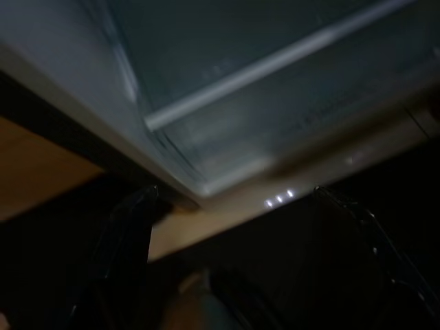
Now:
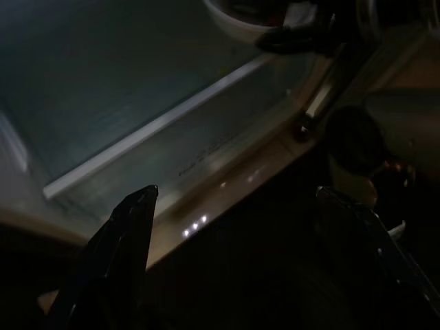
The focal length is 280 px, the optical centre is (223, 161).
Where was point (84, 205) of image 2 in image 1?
[182, 147]
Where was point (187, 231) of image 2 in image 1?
[277, 197]
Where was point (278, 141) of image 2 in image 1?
[406, 115]
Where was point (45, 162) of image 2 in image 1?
[151, 96]
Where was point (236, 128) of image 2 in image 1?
[359, 90]
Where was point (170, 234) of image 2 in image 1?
[259, 197]
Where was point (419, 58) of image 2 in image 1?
out of view
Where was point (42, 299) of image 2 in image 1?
hidden
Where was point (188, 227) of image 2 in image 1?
[279, 193]
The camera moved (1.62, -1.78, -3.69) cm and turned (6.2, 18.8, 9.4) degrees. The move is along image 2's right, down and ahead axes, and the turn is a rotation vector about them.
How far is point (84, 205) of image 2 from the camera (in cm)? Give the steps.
In image 1: (182, 147)
Lens distortion: small
Corrected for the turn = (182, 147) rotated by (-6.2, -18.8, -9.4) degrees = (80, 193)
Shift in y = 193 − 205 = -12 px
Pixels from centre = 193 − 161 = 32 px
Depth = (focal length × move down − pixels from centre × move ahead) / shift = (280 × (-1.78) − 32 × (-3.69)) / (-12) = (-498.4 − (-118.08)) / (-12) = -380.32 / (-12) = 31.7 cm
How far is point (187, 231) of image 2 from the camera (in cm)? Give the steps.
In image 1: (277, 197)
Lens distortion: small
Corrected for the turn = (277, 197) rotated by (-6.2, -18.8, -9.4) degrees = (192, 226)
Shift in x = 192 − 187 = 5 px, too small to triangulate
Estimated depth ≈ 53.0 cm
